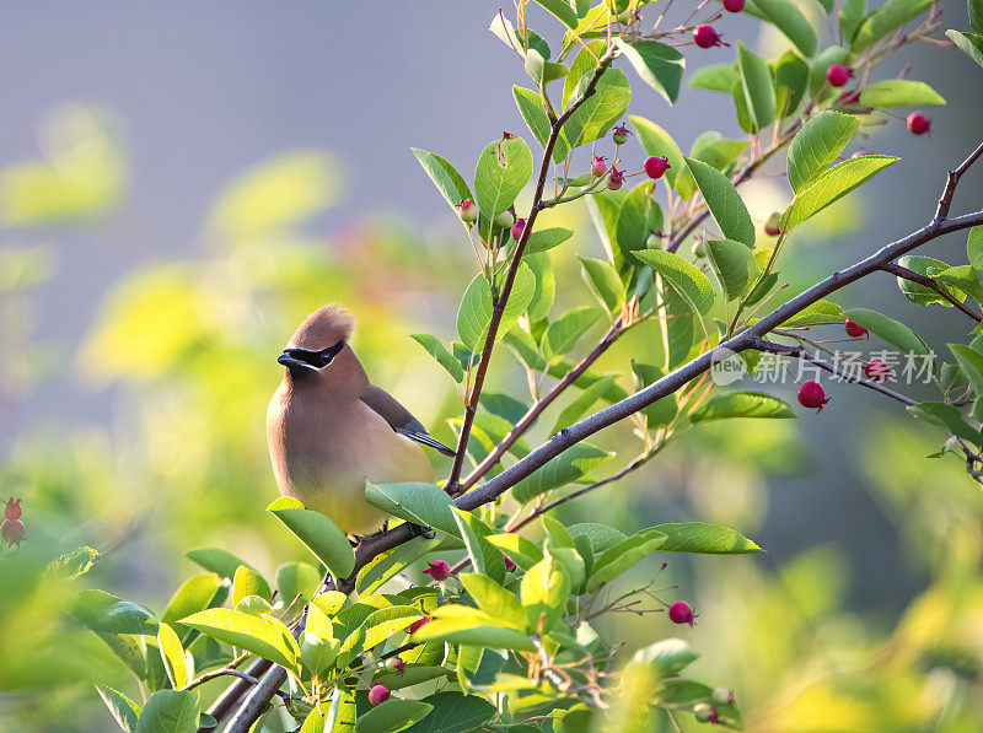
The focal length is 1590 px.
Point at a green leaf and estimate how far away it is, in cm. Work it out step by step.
Location: (250, 634)
Opposite edges: (192, 614), (299, 652)
Span in the image = sqrt((299 - 192)^2 + (652 - 614)^2) = 114 px
Actual span: about 4.2 cm
Depth = focal length * actual span / span in the image = 1590 * 4.2 / 114 = 58.6 cm
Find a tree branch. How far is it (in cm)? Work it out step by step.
Location: (510, 279)
Opposite edges: (447, 492), (610, 47)
Span in the image = sqrt((610 - 447)^2 + (492 - 47)^2) = 474 px
Actual span: about 18.7 cm
Depth = focal length * actual span / span in the image = 1590 * 18.7 / 474 = 62.7 cm
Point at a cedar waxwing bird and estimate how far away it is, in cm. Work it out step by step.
Location: (338, 426)
Opposite edges: (306, 318), (372, 529)
Span in the image = sqrt((372 - 306)^2 + (529 - 318)^2) = 221 px
Actual span: about 10.5 cm
Depth = focal length * actual span / span in the image = 1590 * 10.5 / 221 = 75.5 cm
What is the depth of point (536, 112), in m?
0.626
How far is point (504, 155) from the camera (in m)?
0.625
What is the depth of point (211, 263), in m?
0.949
